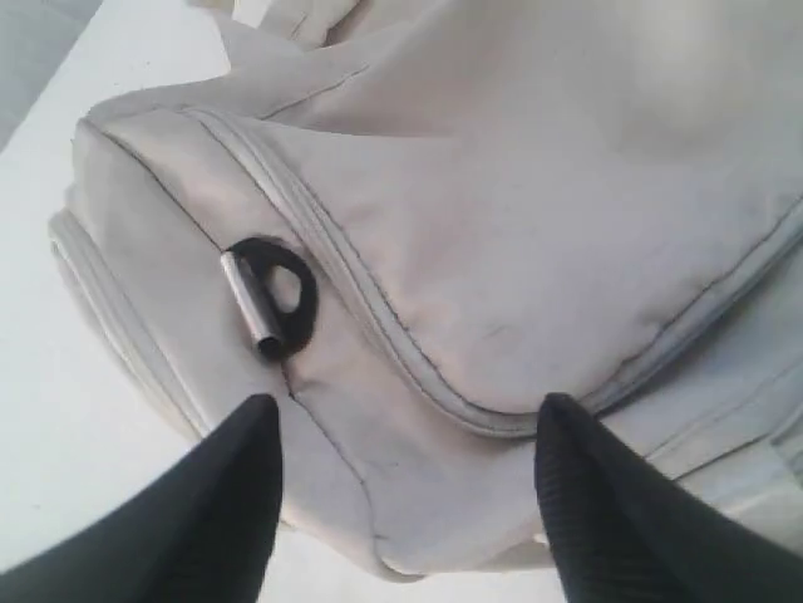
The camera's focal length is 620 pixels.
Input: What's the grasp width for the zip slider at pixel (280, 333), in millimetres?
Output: 23 mm
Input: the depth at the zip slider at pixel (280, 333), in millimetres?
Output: 177 mm
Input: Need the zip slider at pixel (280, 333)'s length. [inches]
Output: 1.4 in
